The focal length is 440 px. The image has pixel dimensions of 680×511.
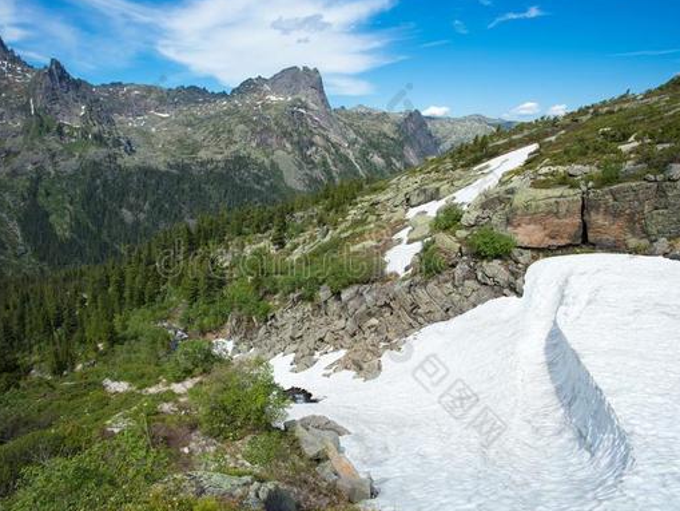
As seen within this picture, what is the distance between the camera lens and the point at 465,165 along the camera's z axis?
62.5 metres

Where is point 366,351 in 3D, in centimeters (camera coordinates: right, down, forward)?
(181, 663, 3057)

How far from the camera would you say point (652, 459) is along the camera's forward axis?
1073 cm

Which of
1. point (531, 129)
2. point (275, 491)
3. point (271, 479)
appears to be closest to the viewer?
point (275, 491)

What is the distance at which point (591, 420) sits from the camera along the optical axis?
14016 mm

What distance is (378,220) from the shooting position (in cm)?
5562

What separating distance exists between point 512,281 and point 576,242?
486 cm

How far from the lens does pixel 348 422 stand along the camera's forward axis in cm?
2054

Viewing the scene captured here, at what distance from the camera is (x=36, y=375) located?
63.5 metres

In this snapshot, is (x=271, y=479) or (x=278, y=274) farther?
(x=278, y=274)

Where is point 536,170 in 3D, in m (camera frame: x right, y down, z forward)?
(15.78, -6.83, 36.39)

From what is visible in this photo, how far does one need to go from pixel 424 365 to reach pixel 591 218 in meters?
14.2

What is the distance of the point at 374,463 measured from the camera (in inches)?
661

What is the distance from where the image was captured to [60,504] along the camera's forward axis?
1241 centimetres

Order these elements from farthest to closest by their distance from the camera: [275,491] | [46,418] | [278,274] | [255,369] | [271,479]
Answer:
[278,274] > [46,418] > [255,369] > [271,479] > [275,491]

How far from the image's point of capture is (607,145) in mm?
35693

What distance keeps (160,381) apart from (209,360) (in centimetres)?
594

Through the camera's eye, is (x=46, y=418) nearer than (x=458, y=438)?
No

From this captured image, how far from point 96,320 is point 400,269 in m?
56.8

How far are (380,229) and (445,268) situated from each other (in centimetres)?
1829

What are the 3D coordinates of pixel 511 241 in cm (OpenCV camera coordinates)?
(1147, -93, 3029)

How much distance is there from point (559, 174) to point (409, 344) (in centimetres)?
1698

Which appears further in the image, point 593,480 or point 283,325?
point 283,325
